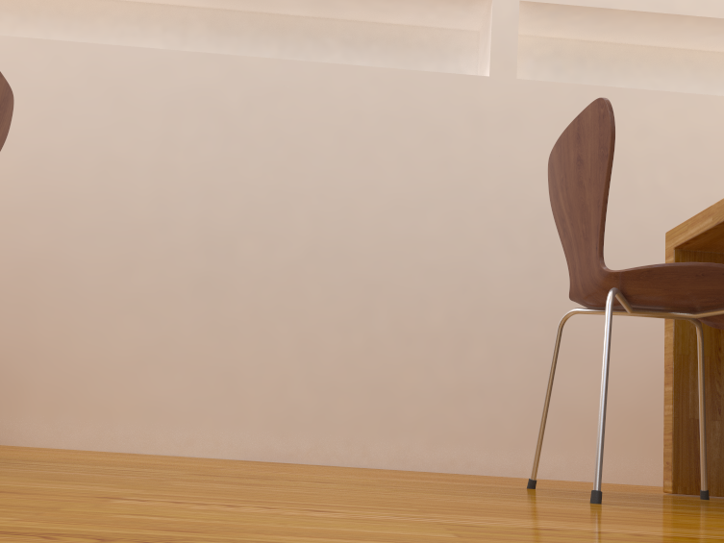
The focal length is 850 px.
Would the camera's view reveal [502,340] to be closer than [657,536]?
No

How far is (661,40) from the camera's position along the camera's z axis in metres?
2.90

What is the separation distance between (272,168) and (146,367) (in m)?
0.69

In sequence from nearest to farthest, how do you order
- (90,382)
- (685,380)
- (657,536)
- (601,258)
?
(657,536), (601,258), (685,380), (90,382)

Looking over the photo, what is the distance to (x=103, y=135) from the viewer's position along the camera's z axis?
2554mm

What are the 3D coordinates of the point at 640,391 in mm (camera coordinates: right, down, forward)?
(818, 353, 2486)

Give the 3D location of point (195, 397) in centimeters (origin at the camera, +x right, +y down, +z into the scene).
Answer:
(-47, 36, 242)

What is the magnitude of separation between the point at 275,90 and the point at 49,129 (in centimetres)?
68

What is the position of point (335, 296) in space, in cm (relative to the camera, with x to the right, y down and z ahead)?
(-8, 7, 249)

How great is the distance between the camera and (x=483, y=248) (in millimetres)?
2546

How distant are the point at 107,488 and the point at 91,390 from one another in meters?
1.52

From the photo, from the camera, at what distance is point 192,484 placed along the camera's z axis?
1139 millimetres

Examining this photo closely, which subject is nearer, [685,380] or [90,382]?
[685,380]

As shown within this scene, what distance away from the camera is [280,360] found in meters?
2.45

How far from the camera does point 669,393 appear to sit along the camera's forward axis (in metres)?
1.92

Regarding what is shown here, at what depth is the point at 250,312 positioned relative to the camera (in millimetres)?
2472

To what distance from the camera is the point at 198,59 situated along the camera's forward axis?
2615 mm

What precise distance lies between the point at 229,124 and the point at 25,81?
618mm

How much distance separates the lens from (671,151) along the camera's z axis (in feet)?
8.65

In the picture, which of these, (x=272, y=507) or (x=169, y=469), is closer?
(x=272, y=507)

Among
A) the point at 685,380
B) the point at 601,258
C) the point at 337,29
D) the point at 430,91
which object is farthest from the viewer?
the point at 337,29

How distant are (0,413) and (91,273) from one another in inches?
18.3

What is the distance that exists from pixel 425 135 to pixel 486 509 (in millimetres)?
1736
